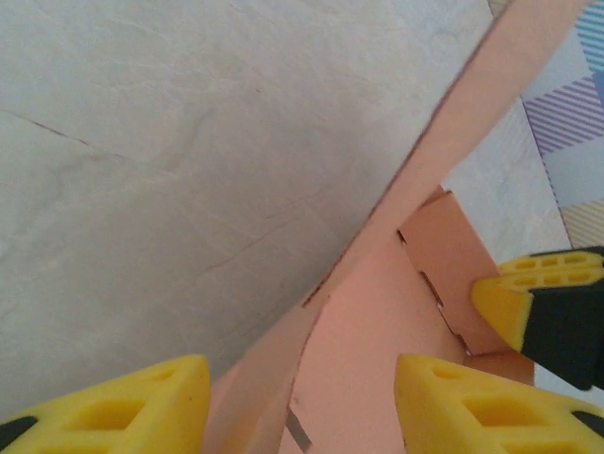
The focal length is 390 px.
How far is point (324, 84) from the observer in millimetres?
242

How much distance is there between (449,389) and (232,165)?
13.7 cm

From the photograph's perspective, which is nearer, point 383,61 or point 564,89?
point 383,61

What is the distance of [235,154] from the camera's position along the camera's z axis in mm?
183

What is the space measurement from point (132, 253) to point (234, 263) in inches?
1.72

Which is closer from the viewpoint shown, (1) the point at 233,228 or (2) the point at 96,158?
(2) the point at 96,158

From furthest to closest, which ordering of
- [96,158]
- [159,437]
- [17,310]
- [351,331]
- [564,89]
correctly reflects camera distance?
[564,89] > [351,331] > [96,158] > [17,310] > [159,437]

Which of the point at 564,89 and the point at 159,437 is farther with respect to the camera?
the point at 564,89

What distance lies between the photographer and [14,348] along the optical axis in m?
0.11

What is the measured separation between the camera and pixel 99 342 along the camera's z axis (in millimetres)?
127

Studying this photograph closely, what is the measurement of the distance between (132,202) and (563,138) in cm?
64.4

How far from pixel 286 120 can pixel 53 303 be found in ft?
0.46

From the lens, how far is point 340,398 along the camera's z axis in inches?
7.10

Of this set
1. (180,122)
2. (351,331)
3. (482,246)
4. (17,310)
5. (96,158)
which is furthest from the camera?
(482,246)

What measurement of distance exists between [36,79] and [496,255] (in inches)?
14.51

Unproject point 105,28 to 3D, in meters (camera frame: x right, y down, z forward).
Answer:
(-0.078, -0.079, 0.152)

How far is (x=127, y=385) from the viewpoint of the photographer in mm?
73

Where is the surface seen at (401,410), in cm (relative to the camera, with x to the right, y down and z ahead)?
(2.3, 4.2, 8.9)

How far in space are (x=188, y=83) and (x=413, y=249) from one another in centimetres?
15.8

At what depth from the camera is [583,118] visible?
559 millimetres

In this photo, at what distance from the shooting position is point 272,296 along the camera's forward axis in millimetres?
179

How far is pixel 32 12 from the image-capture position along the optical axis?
0.445 ft

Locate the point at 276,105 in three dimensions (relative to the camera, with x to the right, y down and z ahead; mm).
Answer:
(-14, -65, 209)
